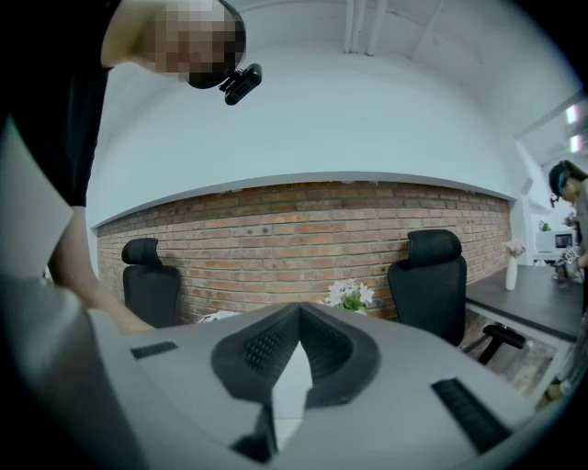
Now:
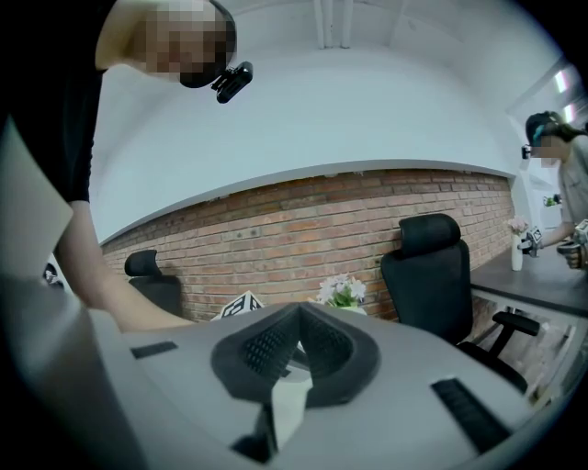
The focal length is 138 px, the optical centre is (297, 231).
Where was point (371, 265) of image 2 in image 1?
[377, 272]
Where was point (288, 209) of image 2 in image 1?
[302, 211]
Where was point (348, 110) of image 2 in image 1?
[371, 120]
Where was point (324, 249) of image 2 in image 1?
[335, 253]
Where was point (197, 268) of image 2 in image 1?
[201, 261]
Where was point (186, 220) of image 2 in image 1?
[193, 211]
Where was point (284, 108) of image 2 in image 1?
[308, 108]
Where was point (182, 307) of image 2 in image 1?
[180, 299]
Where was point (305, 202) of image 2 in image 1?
[320, 205]
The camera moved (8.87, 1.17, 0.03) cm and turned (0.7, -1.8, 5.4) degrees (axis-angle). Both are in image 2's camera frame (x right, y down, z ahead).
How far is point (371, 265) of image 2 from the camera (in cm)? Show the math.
In image 1: (377, 272)
Lens distortion: too large to triangulate
Depth ≈ 63.8 cm
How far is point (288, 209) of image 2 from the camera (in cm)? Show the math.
In image 1: (302, 211)
Lens distortion: small
Without the rotation = (302, 211) rotated by (-0.7, 1.8, -5.4) degrees = (305, 212)
Parallax in x = 305 − 288 = 17 px
Pixels from centre = 305 − 297 = 8 px
Depth = (focal length × move right − pixels from centre × move ahead) / parallax = (138 × 8.87 − 8 × 0.03) / 17 = (1224.06 − 0.24) / 17 = 1223.82 / 17 = 72.0 cm
